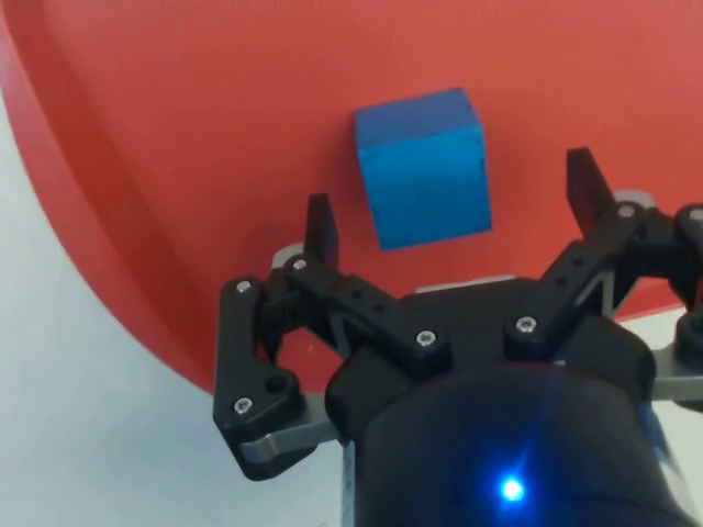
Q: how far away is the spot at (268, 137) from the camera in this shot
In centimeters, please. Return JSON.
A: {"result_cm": 31.1}
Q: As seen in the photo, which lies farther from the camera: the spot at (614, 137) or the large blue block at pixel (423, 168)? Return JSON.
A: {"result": "spot at (614, 137)"}
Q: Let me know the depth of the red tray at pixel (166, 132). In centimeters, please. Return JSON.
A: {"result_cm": 30.9}
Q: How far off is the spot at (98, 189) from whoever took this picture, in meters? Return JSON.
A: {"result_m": 0.304}
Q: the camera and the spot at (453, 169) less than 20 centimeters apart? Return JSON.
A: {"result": false}
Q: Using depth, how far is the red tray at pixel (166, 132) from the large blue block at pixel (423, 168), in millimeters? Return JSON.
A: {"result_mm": 125}
